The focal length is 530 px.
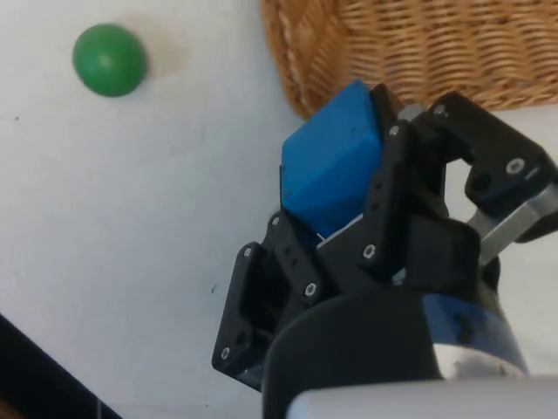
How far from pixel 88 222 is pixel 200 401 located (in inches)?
11.69

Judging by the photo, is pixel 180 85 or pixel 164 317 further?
pixel 164 317

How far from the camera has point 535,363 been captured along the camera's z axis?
21.69 inches

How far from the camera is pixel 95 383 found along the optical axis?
2.093ft

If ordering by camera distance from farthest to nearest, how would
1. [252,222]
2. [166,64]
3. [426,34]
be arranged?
1. [252,222]
2. [166,64]
3. [426,34]

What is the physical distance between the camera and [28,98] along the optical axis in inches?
15.19

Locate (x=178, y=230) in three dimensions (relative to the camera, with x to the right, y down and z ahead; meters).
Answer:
(-0.090, 0.010, 0.463)

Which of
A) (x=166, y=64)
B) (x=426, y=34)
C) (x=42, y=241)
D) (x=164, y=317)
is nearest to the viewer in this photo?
(x=426, y=34)

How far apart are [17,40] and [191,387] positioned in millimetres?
424

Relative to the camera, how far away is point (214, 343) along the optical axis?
22.43 inches

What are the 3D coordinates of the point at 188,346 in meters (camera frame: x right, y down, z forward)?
(-0.100, 0.139, 0.576)

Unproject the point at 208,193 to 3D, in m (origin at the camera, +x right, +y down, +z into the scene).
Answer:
(-0.059, -0.021, 0.433)

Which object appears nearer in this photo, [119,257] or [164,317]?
[119,257]

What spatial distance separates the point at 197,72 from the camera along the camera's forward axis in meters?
0.363

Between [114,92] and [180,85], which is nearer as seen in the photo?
[114,92]

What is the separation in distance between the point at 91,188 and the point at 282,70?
22.1 centimetres

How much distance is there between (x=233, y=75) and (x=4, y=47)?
155 mm

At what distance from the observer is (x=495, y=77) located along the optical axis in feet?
0.988

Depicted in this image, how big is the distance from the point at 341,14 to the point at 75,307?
0.396m

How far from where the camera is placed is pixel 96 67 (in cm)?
32.2

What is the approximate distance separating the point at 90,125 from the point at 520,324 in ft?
1.396

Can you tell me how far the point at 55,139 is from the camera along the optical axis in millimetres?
408

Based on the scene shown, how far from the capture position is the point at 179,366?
23.70 inches
